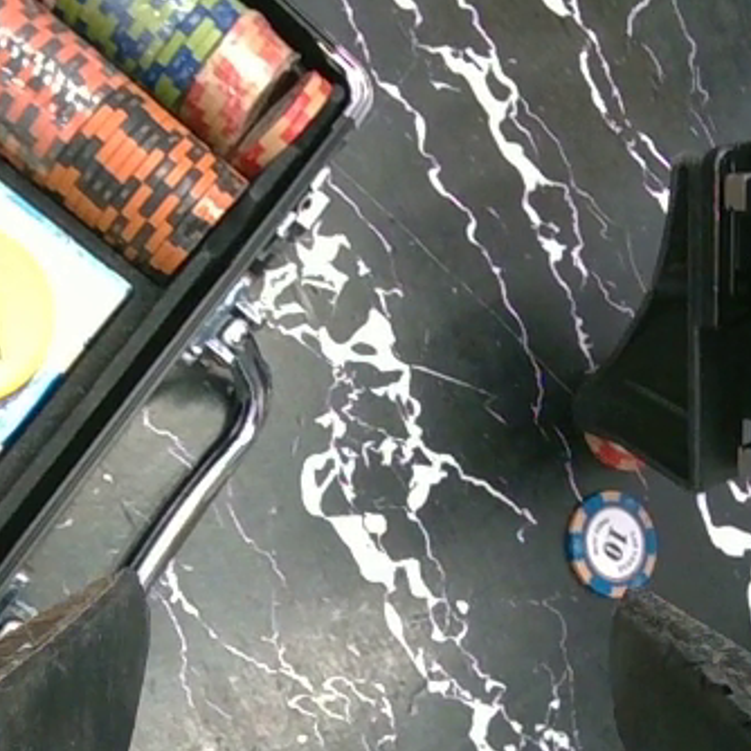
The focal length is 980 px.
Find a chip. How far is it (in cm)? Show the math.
Location: (610, 527)
Edges: (611, 491), (611, 596)
Apparent size = 596 - 491 = 105 px
Actual size ≈ 4.0 cm
Depth = focal length × actual size / apparent size = 980 × 4.0 / 105 = 37.3 cm
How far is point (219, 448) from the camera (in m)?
0.30
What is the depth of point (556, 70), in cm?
38.5
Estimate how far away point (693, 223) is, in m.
0.27
